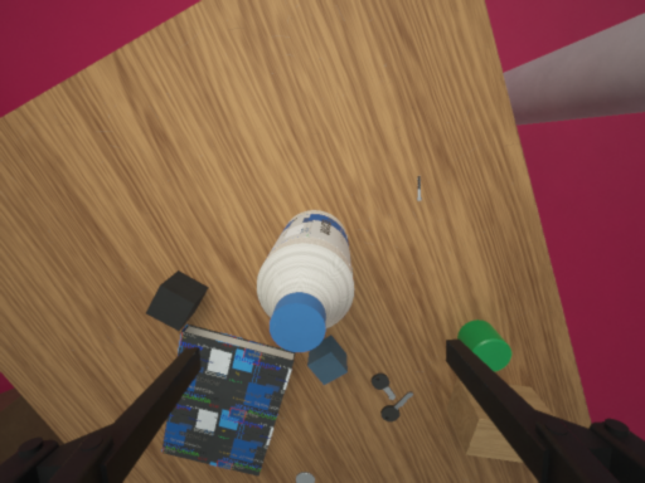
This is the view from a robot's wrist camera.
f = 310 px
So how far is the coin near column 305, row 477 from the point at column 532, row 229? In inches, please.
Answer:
~15.8 inches
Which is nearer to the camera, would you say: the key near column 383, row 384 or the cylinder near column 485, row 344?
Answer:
the cylinder
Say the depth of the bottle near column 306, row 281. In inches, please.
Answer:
~7.1 inches
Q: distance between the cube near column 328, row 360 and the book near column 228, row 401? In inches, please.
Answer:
~5.3 inches
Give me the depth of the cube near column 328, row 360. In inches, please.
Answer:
~12.3 inches
